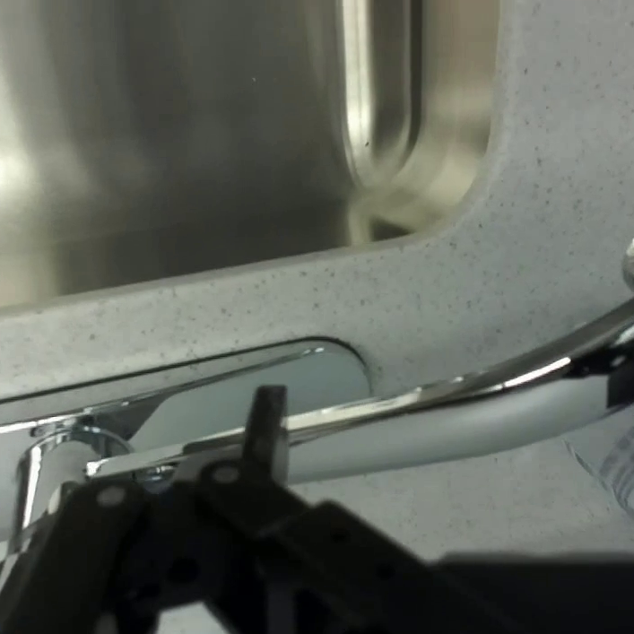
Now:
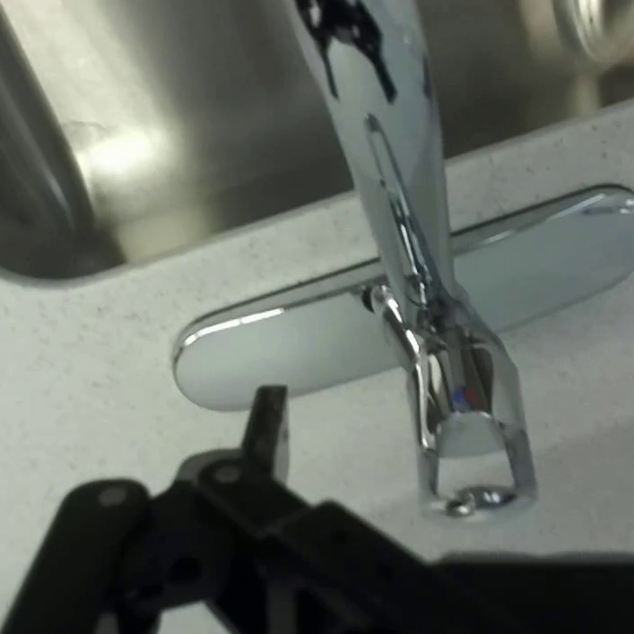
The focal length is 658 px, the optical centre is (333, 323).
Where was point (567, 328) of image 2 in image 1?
hidden
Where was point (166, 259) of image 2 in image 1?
out of view
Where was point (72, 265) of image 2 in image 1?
out of view
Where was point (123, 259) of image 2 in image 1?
out of view
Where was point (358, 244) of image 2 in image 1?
out of view
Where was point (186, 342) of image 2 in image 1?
out of view
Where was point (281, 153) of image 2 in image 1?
out of view
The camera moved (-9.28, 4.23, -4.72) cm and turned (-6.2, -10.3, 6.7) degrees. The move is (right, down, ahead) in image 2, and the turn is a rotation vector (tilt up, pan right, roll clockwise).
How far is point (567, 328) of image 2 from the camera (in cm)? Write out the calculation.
Match in image 1: hidden, so can't triangulate
Depth ≈ 37.7 cm
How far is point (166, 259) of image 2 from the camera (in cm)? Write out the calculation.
Match in image 1: out of view, so can't triangulate
Depth ≈ 30.2 cm
